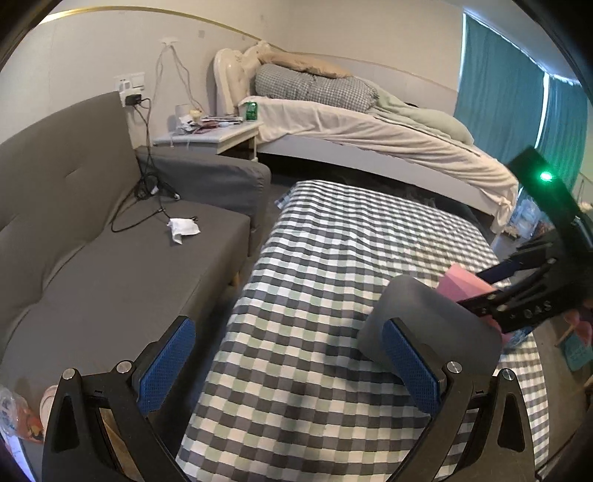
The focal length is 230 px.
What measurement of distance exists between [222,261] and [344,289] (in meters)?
0.409

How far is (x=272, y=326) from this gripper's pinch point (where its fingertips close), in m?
0.059

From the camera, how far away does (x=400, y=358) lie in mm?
84

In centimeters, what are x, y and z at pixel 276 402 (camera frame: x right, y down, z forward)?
(-0.8, 10.3, 13.5)

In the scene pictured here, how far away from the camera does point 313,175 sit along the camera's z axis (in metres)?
1.598

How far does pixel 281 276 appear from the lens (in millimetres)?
225

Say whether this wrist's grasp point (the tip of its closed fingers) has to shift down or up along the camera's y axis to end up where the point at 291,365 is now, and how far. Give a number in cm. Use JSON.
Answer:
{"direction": "down", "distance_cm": 4.8}

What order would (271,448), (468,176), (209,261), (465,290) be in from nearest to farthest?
(271,448) → (465,290) → (209,261) → (468,176)

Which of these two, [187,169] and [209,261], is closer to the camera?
[209,261]

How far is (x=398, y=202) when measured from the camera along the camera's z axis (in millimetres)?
387

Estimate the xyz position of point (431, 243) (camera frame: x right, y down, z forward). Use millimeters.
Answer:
(218, -16, 299)

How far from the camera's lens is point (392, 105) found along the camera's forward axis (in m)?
1.392

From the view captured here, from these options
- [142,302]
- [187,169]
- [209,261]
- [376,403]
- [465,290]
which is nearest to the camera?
[376,403]

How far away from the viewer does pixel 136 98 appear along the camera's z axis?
58.7cm

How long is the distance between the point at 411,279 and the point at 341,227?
0.529 feet

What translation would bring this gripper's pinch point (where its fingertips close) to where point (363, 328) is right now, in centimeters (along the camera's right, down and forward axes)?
(5.2, 1.7, 1.6)

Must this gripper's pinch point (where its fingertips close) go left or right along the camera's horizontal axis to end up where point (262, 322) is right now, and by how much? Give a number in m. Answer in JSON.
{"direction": "left", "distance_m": 0.021}

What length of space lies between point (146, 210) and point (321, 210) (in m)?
0.632

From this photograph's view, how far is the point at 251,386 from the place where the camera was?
0.142m

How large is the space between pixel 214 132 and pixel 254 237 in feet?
1.828

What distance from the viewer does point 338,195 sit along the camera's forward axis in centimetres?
37.9

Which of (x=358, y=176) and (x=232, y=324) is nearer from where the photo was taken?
(x=232, y=324)

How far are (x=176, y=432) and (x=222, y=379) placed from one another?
0.473 meters

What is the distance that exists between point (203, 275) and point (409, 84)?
2.858 m

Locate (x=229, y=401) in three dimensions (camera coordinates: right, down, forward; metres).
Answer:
(-0.041, 0.103, 0.131)

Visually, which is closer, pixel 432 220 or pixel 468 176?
pixel 432 220

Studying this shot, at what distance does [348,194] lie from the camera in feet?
1.269
